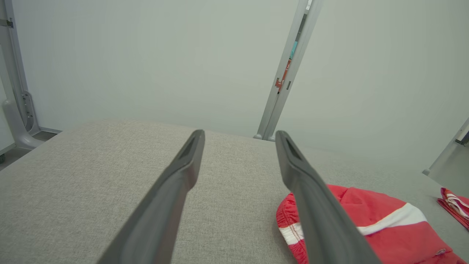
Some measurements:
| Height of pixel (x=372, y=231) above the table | 0.037 m. |
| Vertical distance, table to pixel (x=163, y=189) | 0.170 m. |
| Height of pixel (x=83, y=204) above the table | 0.000 m. |
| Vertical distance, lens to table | 0.226 m. |
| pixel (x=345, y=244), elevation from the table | 0.179 m. |
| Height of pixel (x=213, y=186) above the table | 0.000 m. |
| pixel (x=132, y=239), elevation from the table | 0.168 m. |
